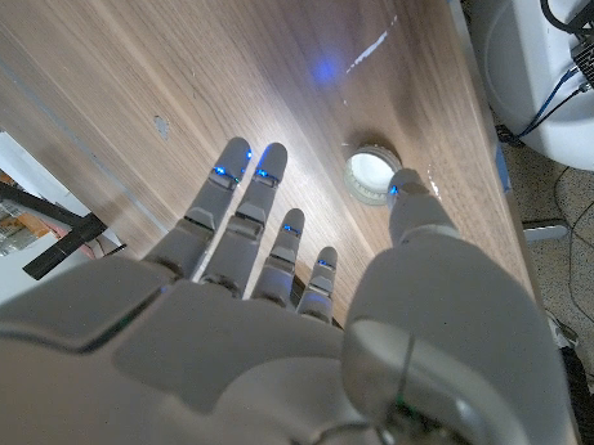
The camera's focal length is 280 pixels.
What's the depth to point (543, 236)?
About 982 mm
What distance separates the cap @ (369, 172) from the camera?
About 182 mm
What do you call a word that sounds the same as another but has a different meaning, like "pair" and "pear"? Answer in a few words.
A homophone
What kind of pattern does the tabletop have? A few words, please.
Wood grain with pale scuffs
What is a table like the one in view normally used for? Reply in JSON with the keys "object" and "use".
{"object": "table", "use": "holding things at a handy height for working or eating"}
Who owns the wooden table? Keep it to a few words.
Can't tell from the photo.
